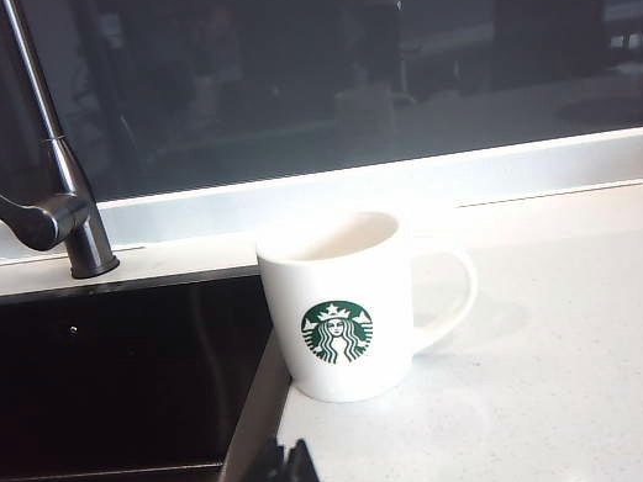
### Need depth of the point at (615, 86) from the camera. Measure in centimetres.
55.9 cm

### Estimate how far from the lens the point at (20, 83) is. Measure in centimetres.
54.9 cm

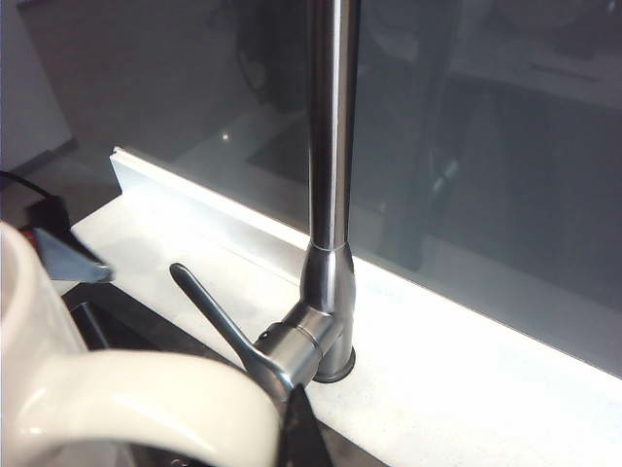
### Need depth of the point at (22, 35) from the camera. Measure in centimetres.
49.5 cm

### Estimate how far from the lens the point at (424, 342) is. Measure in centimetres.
38.2 cm

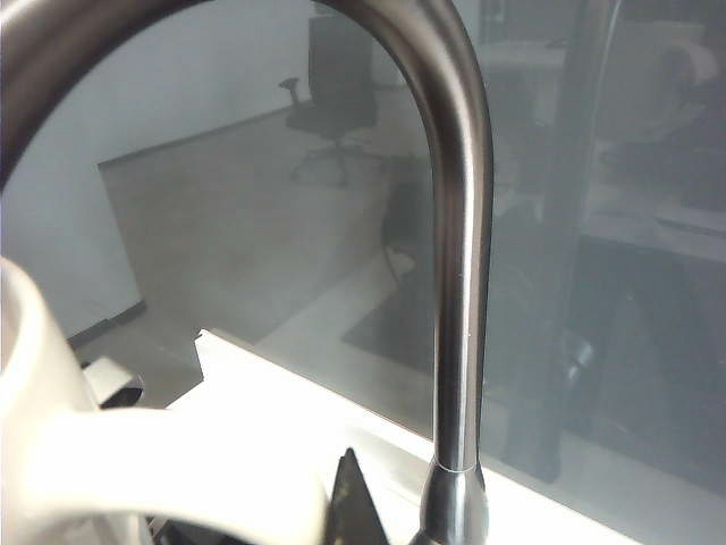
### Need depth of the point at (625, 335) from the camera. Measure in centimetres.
26.7 cm

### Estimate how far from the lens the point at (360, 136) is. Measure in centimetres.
31.7 cm

